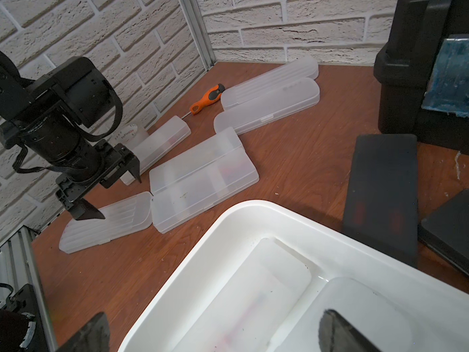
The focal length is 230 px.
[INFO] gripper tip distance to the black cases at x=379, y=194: 10.7 inches
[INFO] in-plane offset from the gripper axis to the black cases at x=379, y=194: Right: 7.7 inches, then down: 1.3 inches
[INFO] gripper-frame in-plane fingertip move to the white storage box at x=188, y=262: Left: 1.4 inches, then down: 3.6 inches
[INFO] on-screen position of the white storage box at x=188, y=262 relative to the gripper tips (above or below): Above
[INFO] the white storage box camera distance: 10.2 inches
